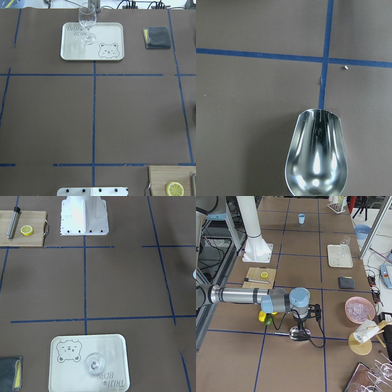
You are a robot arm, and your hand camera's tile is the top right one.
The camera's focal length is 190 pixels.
Input: Estimate how far from the lens pixel (x=327, y=23) is.
Output: About 343 mm
Input: dist the empty metal scoop located at (x=316, y=159) to pixel (x=284, y=146)?
Output: About 65 mm
Input: From this vantage point, how far off is pixel (x=345, y=143)?
Output: About 330 mm
